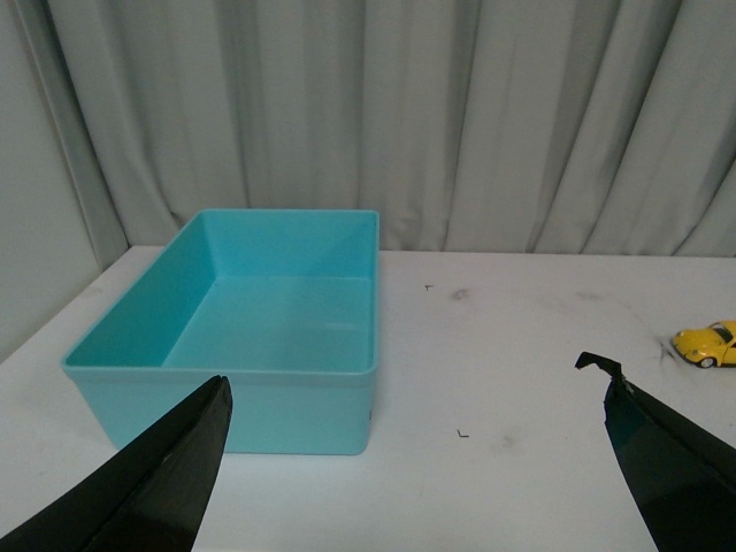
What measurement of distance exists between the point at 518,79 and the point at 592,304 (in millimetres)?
305

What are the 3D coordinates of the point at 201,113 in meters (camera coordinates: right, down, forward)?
(-0.209, -0.213, 0.575)

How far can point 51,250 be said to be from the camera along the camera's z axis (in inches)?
22.44

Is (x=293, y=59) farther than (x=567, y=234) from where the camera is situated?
No

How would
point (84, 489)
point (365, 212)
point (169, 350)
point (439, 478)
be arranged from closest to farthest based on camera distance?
point (84, 489) → point (439, 478) → point (169, 350) → point (365, 212)

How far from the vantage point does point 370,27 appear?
1.702 feet

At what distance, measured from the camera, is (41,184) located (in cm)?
55.0

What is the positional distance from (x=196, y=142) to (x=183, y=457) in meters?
0.589

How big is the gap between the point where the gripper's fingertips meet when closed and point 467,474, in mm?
320

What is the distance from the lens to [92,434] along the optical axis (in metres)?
0.409

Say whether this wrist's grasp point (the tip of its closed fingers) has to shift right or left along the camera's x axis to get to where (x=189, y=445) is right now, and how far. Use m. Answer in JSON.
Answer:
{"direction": "left", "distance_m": 0.040}

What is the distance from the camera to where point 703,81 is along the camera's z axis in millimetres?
558

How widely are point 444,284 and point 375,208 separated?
0.146m

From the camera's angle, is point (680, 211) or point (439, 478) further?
point (680, 211)

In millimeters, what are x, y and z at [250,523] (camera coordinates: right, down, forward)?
(-88, 180, 341)

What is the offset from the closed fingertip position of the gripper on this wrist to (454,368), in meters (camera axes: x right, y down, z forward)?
(0.085, 0.071, 0.391)

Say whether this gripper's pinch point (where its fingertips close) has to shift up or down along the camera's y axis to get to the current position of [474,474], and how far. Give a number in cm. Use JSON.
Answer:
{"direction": "down", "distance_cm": 13.8}

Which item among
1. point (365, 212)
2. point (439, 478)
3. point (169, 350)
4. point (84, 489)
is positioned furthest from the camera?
point (365, 212)

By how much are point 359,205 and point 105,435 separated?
40.6 centimetres

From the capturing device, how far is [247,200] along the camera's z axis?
2.108 feet

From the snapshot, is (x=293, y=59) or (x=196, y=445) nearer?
(x=196, y=445)

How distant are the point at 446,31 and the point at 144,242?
505 millimetres

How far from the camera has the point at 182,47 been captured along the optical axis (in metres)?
0.535

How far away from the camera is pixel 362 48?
541 mm

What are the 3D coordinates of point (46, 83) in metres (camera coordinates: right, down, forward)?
(-0.383, -0.238, 0.543)

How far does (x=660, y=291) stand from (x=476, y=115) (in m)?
0.362

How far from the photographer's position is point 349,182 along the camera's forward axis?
0.627 metres
